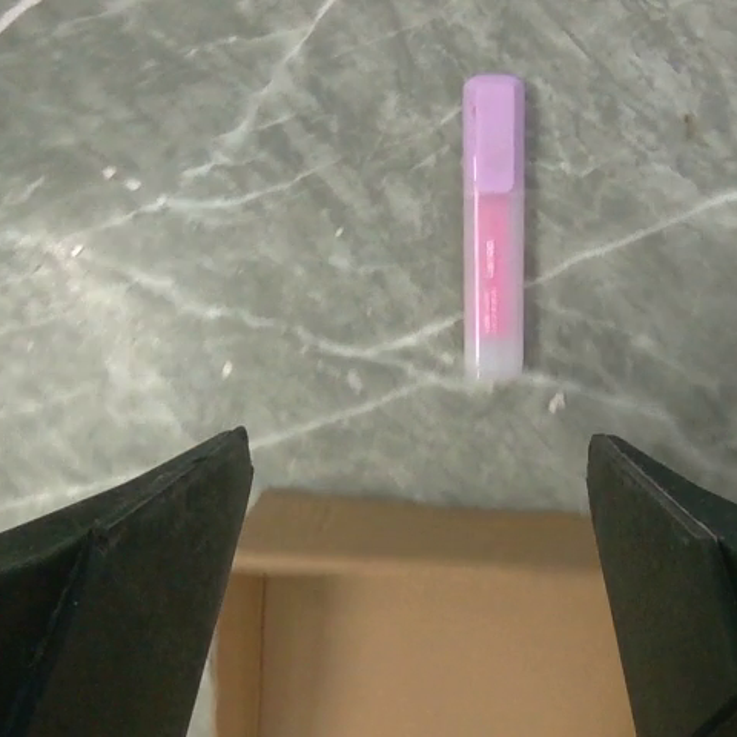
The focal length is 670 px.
| width of the purple marker | 0.9in |
| longest extent of the purple marker | 4.6in |
| straight-line distance the box at pixel (416, 625) to the purple marker at pixel (493, 91) | 8.9in |
| the purple marker-the box closer to camera | the purple marker |
